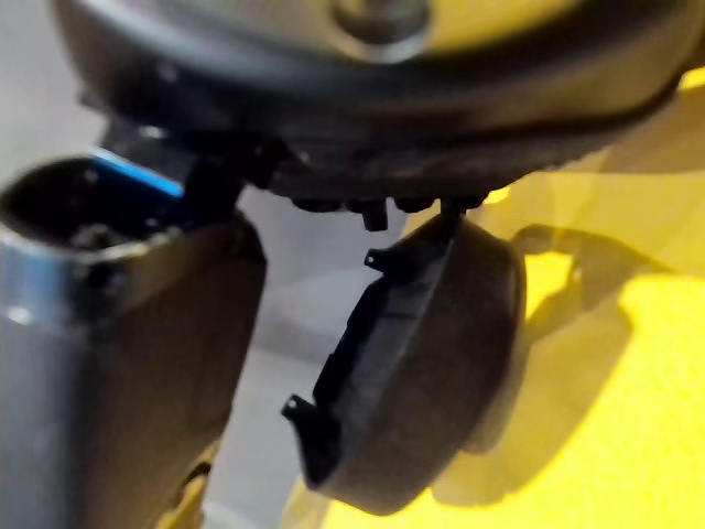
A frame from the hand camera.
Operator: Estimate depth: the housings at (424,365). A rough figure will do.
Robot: In this image, the depth of the housings at (424,365) is roughly 10 centimetres.
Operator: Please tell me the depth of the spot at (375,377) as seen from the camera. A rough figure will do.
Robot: Relative to the camera, the spot at (375,377) sits at a depth of 11 centimetres.
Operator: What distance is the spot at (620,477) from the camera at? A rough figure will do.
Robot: The distance between the lens and the spot at (620,477) is 8 centimetres.
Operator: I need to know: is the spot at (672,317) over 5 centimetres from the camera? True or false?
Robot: True.
